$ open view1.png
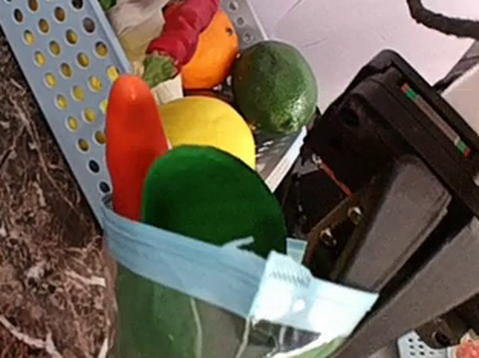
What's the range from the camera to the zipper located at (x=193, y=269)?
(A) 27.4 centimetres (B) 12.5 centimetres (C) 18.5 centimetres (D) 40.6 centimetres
B
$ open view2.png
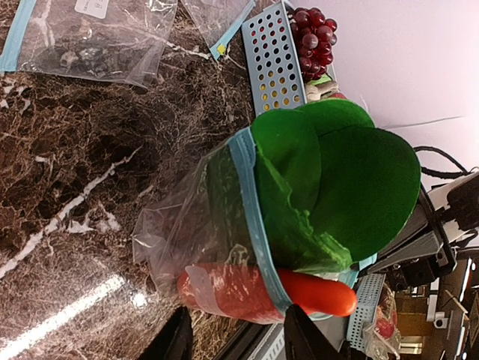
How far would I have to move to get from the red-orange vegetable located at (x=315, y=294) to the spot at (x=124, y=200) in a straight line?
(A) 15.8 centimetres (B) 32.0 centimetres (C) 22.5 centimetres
A
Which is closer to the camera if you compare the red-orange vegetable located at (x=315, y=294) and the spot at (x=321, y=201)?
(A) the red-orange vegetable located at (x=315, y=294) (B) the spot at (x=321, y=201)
A
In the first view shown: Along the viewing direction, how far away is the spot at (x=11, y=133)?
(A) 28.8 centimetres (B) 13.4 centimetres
A
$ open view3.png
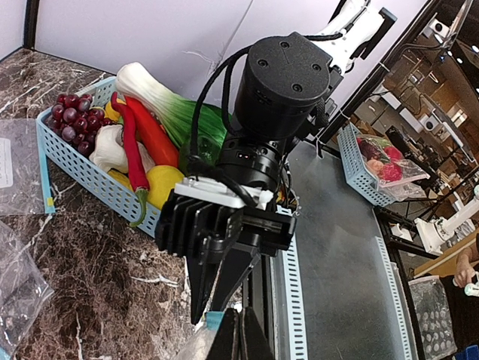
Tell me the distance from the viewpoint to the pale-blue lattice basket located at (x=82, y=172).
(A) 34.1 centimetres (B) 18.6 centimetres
A
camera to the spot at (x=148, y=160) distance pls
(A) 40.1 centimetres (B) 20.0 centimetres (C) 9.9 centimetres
A
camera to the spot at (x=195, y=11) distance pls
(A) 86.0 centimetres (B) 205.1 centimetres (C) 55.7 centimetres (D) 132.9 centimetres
C
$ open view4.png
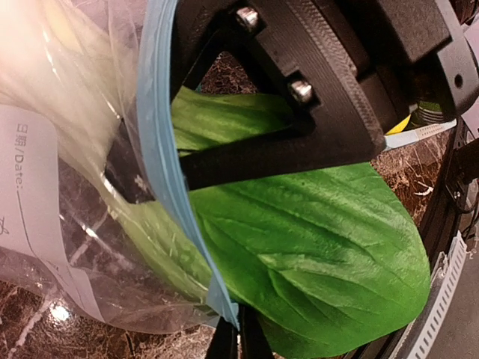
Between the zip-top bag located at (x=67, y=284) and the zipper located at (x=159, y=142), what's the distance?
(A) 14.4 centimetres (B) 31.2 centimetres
A
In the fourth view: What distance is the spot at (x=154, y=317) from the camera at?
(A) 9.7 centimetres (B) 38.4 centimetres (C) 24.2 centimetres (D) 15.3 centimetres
D
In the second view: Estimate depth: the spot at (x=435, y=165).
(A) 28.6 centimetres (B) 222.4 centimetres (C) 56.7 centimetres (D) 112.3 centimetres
C
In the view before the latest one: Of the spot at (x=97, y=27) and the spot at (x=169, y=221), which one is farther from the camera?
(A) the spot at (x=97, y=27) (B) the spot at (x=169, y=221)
A
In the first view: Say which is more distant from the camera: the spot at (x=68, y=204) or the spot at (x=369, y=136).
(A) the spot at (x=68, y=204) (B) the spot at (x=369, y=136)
A
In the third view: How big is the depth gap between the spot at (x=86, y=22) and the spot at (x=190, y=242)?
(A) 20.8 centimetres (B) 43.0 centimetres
B
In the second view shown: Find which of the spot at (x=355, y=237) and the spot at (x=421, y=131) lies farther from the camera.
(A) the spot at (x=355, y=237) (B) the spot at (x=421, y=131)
B
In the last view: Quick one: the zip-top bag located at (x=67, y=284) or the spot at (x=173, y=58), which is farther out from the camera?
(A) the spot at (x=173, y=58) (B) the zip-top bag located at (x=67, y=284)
B
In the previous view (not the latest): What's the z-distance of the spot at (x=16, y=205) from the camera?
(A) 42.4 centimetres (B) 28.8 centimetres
B
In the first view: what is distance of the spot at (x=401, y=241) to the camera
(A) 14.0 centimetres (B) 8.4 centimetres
A
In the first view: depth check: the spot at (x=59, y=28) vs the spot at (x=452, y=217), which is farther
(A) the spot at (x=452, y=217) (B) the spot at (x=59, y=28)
B
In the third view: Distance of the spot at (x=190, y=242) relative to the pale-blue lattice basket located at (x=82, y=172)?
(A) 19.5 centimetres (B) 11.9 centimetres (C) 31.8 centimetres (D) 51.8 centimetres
C
